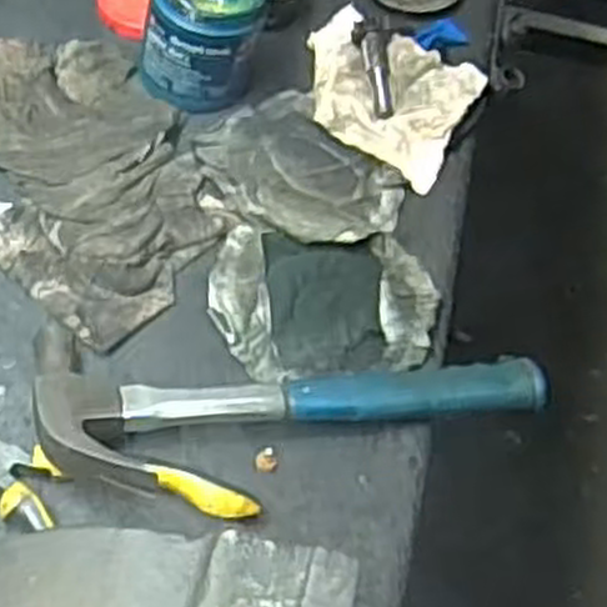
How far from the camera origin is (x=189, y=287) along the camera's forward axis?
27.64 inches

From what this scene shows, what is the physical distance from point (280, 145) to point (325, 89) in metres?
0.08

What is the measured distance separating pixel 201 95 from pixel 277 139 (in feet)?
0.23

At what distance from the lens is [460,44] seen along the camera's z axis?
90.7 cm

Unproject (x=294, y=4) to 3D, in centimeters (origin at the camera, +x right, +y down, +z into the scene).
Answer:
(-0.9, -27.4, 89.3)

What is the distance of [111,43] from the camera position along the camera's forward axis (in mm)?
821

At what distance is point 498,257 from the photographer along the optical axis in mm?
1905

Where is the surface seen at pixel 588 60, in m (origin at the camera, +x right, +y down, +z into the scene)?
(0.645, -0.560, 2.332)

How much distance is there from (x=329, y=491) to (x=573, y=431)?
1.20 metres

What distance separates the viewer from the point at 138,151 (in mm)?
731

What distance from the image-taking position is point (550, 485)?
1.65 meters

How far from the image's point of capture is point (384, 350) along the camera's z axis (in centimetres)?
70.6

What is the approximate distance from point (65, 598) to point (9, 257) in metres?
0.41

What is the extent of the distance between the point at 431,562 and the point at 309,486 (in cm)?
97.9

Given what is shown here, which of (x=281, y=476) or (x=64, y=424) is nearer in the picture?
(x=64, y=424)

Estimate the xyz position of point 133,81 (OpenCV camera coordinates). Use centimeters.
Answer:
(-14.1, -18.3, 79.6)

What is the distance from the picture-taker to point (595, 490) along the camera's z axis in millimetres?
1691

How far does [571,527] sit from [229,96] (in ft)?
3.54

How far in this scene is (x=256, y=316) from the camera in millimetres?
705
